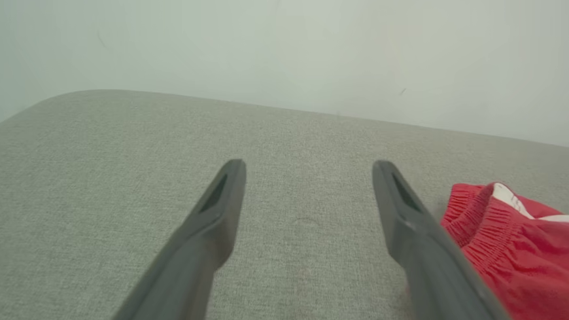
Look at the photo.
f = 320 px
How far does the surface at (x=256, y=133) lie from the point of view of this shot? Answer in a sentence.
Seen from the camera, the surface at (x=256, y=133) lies at a depth of 14.9in.

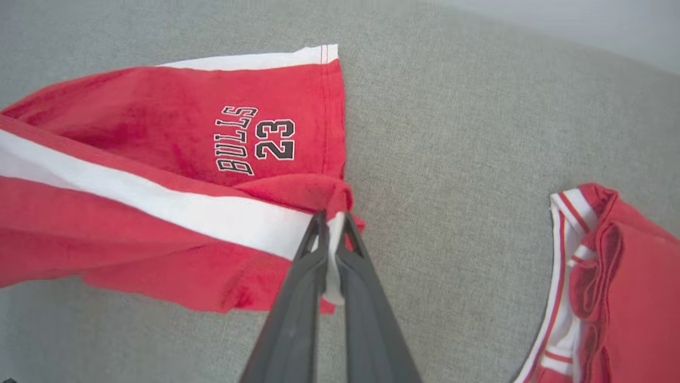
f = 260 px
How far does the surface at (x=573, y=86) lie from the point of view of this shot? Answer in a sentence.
Seen from the camera, the surface at (x=573, y=86) lies at a depth of 9.5in.

